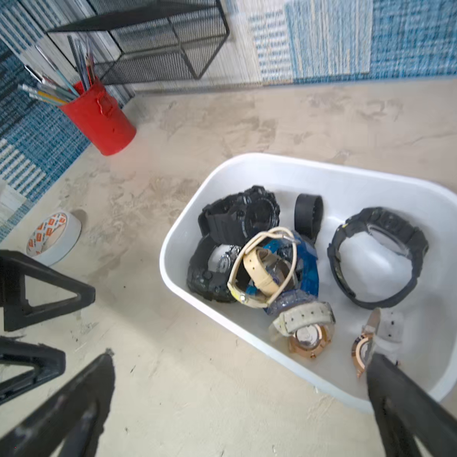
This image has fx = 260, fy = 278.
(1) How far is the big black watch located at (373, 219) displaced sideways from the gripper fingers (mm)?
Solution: About 111 mm to the right, I think.
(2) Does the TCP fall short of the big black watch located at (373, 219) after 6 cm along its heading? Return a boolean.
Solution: true
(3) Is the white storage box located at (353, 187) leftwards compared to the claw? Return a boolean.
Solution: false
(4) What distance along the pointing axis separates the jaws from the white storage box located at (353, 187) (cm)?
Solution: 17.2 cm or so.
